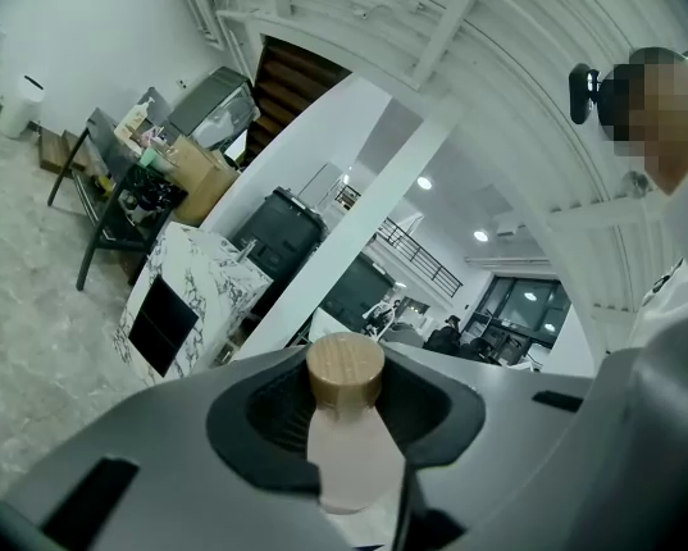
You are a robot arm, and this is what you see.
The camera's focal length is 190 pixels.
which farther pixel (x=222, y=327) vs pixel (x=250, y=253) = pixel (x=250, y=253)
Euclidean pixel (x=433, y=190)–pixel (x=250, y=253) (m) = 5.86
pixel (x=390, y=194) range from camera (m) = 1.16
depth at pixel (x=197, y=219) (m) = 1.24
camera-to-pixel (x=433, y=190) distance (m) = 5.37
